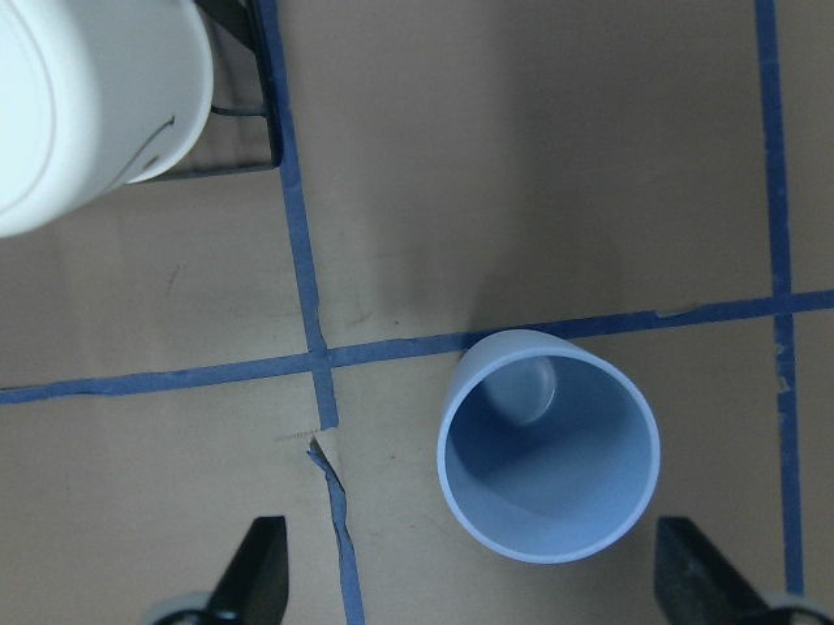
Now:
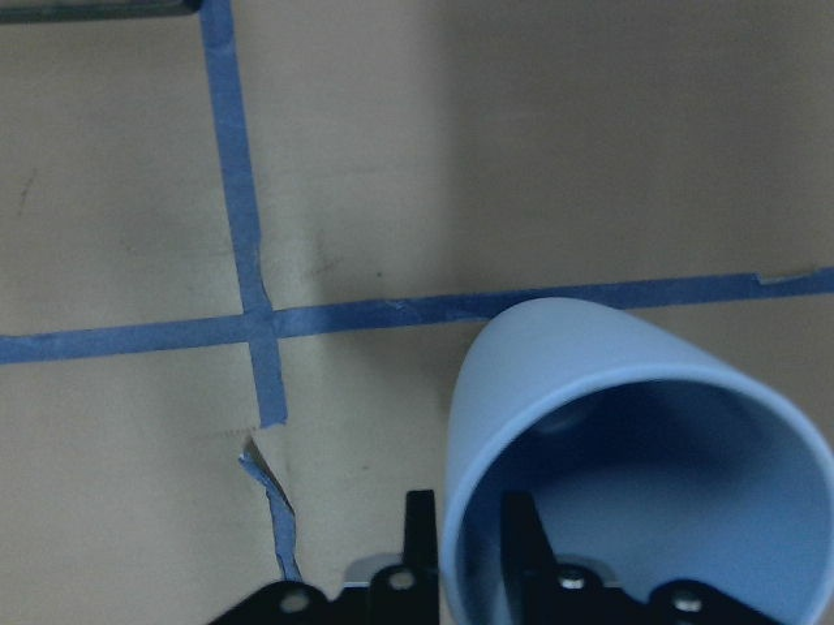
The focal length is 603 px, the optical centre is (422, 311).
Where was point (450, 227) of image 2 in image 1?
[442, 289]
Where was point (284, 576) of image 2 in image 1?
[338, 538]
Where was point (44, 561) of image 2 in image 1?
[174, 531]
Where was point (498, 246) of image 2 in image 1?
[475, 300]
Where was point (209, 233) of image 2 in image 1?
[286, 301]
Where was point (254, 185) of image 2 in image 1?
[314, 269]
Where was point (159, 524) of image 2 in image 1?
[253, 501]
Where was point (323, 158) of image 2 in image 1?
[358, 249]
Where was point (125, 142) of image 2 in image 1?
[234, 246]
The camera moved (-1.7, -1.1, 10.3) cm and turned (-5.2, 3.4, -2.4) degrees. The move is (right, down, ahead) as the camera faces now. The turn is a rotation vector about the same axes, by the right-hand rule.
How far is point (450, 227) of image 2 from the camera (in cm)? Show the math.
Same point in image 1: (442, 289)
Lens distortion: small
With the camera's turn undone = (442, 289) rotated by (5.2, -3.4, 2.4) degrees = (408, 234)
Shift in x = 408 - 450 = -42 px
Pixels from centre = 408 - 422 = -14 px
Depth = (focal length * move right - pixels from centre * move ahead) / shift = (603 * (-1.7) - (-14) * 10.3) / (-42) = (-1025.1 - (-144.2)) / (-42) = -880.9 / (-42) = 21.0 cm
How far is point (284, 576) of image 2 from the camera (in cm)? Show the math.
Same point in image 1: (338, 538)
Lens distortion: small
With the camera's turn undone = (338, 538) rotated by (5.2, -3.4, 2.4) degrees = (296, 475)
Shift in y = 475 - 576 = -101 px
Pixels from centre = 475 - 311 = 164 px
Depth = (focal length * move down - pixels from centre * move ahead) / shift = (603 * (-1.1) - 164 * 10.3) / (-101) = (-663.3 - 1689.2) / (-101) = -2352.5 / (-101) = 23.3 cm
